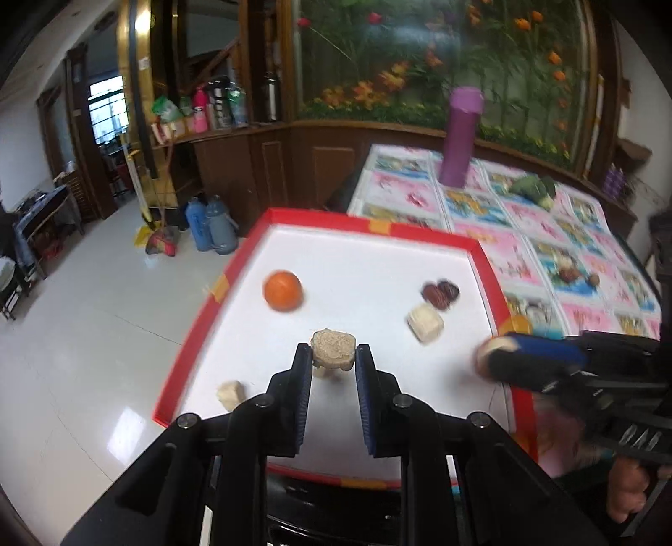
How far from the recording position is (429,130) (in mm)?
1105

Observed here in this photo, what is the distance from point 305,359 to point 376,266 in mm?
178

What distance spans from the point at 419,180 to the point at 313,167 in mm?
1054

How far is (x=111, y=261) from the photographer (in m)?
1.59

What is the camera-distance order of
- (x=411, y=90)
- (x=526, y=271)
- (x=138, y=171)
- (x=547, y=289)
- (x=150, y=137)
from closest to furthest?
(x=547, y=289) → (x=526, y=271) → (x=411, y=90) → (x=150, y=137) → (x=138, y=171)

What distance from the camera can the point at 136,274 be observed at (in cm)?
145.9

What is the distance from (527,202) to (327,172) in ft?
3.76

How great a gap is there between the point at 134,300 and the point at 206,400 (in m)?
1.62

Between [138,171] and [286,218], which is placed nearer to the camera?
[286,218]

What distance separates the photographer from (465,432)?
61 mm

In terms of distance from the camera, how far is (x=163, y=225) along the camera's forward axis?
1620 millimetres

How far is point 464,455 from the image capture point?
56mm

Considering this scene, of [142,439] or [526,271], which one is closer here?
[526,271]

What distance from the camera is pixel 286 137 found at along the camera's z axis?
1.28 metres

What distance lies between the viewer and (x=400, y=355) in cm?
19.4

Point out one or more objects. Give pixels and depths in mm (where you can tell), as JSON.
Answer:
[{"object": "tiled floor", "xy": [83, 315]}, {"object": "beige rough chunk", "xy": [333, 348], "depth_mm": 116}, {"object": "purple bottle", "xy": [460, 136], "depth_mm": 397}, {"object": "green vegetable", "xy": [533, 189], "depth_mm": 442}, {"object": "flowered tablecloth", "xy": [545, 240], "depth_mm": 342}, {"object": "red-rimmed white tray", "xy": [476, 249], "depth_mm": 276}]

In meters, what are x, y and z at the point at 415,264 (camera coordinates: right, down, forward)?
(0.091, -0.021, 0.276)

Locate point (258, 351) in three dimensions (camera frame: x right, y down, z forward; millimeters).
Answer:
(-58, 53, 190)
